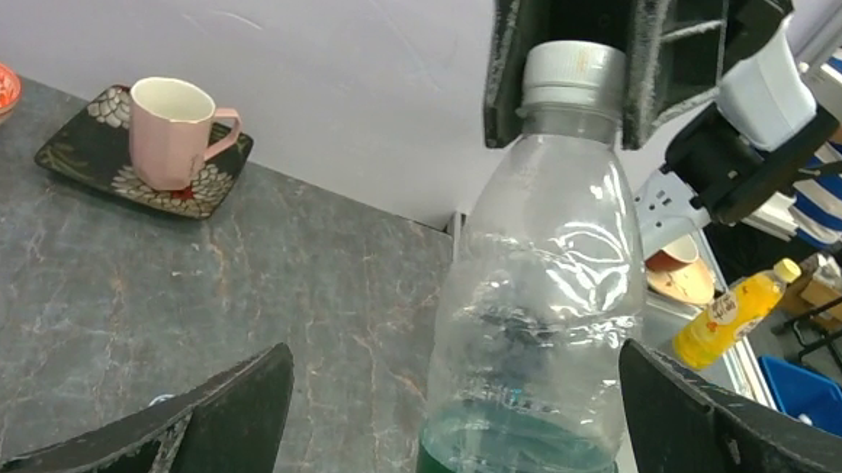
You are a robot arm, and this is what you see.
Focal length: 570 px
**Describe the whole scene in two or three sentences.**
A grey, marble-patterned tabletop holds a pink mug on a dark, flower-patterned square plate, and a clear plastic bottle with a white cap and green contents at the bottom stands out in the foreground. Dark gripper parts reach in from the top and bottom of the view. On the right are white and black robot arm parts, a bottle of orange-yellow drink with a yellow cap, and a blue bin.

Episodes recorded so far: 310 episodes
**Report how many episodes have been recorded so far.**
310 episodes

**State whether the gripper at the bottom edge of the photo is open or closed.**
The gripper is open, with a wide gap between its two dark fingers.

**How far is the pink mug located at [173, 128] from where the picture was taken, in millimetres? No need to be exact. Spell it out.**
five hundred ninety-nine millimetres

**Grasp planning: width of the pink mug located at [173, 128], in millimetres? No need to be exact. Spell it out.**
one hundred twenty millimetres

